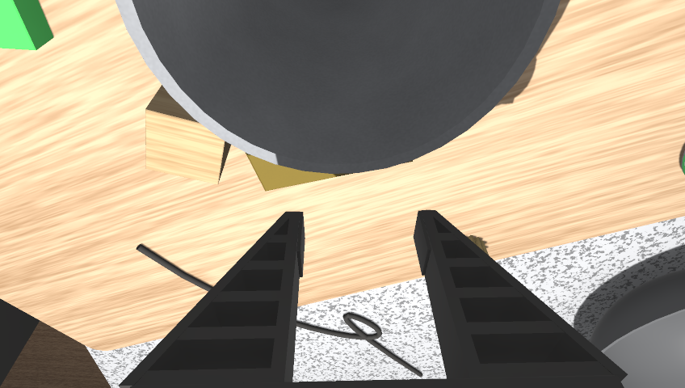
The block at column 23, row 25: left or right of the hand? Left.
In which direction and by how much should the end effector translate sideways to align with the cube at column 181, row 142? Left 7.9 cm.
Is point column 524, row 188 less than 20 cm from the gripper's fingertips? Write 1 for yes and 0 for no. 1
